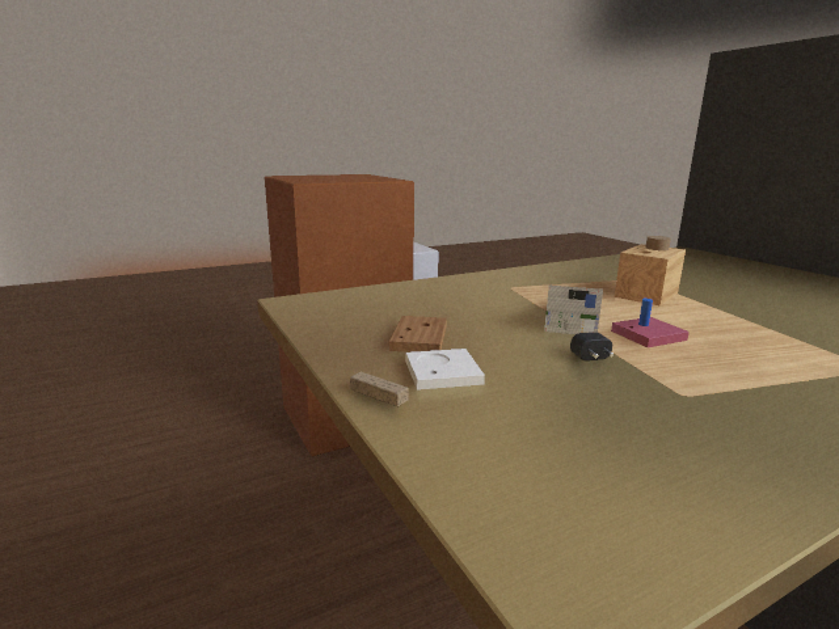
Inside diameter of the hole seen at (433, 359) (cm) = 3.5
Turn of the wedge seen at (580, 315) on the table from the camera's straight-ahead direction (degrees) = 15
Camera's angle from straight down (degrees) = 71
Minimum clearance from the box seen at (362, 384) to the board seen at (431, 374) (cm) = 2.3
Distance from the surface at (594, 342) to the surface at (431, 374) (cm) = 19.4
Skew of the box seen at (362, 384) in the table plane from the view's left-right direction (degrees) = 35
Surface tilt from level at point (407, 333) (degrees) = 1
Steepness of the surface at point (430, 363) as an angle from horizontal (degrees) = 5
